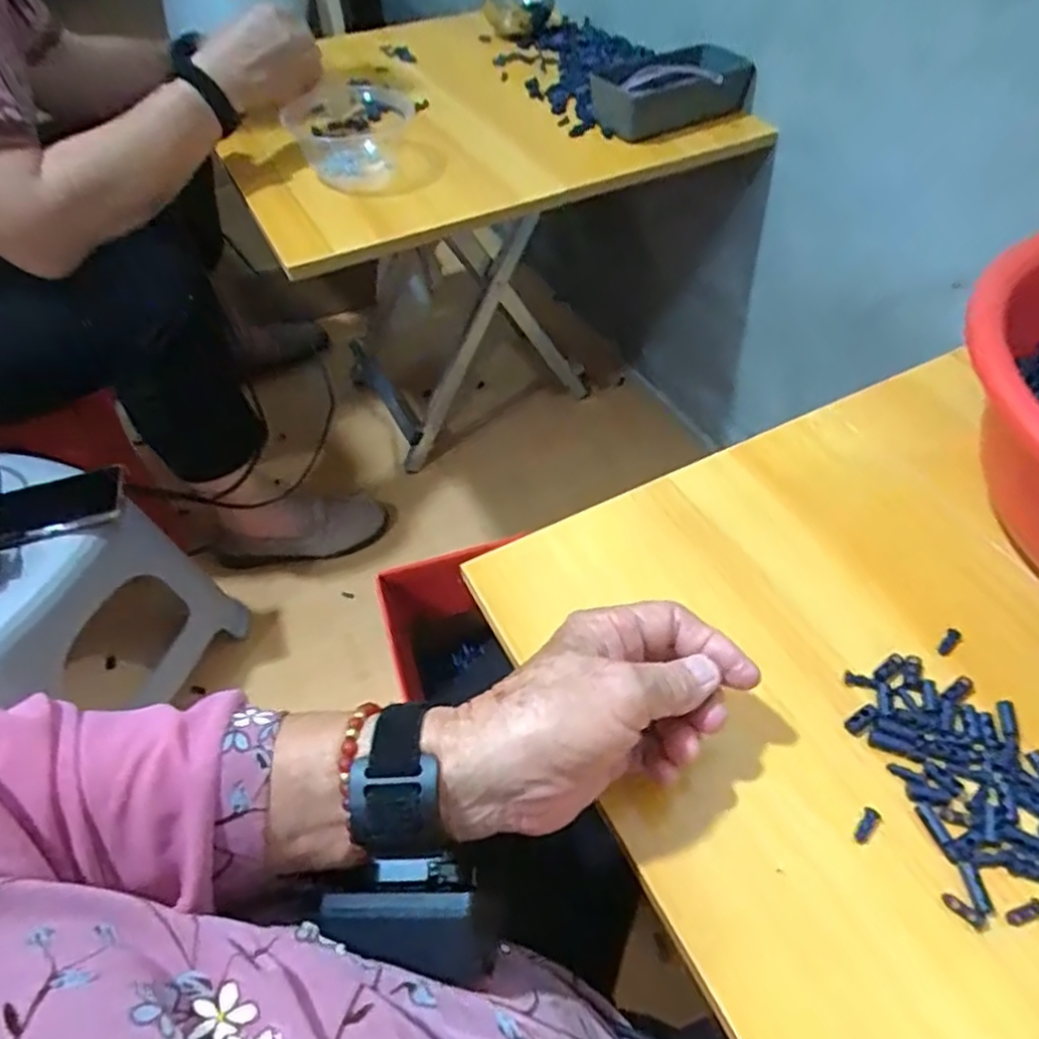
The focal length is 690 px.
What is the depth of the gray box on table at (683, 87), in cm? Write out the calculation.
Edge pixels: (592, 111), (755, 70)
Real size ~ 19.8 cm
Size in pixels = sqrt((755 - 592)**2 + (111 - 70)**2) = 168 px
Distance = focal length * real size / size in pixels = 690 * 19.8 / 168 = 81.3 cm
